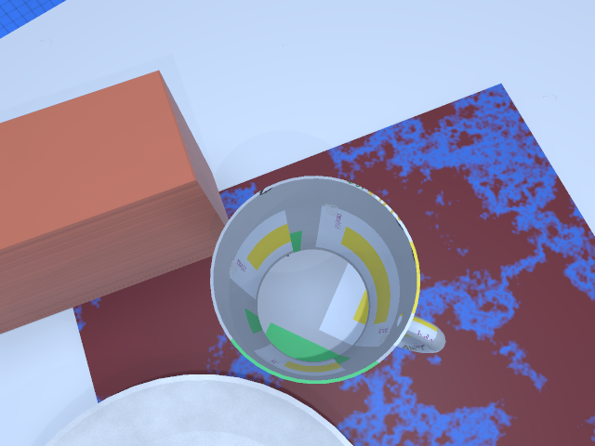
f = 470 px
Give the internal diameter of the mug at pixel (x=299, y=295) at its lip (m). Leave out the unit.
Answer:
0.09
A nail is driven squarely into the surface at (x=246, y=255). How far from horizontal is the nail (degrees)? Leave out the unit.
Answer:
3
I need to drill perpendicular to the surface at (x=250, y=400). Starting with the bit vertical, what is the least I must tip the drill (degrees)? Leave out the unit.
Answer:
34
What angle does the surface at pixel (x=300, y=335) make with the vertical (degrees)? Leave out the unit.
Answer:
90
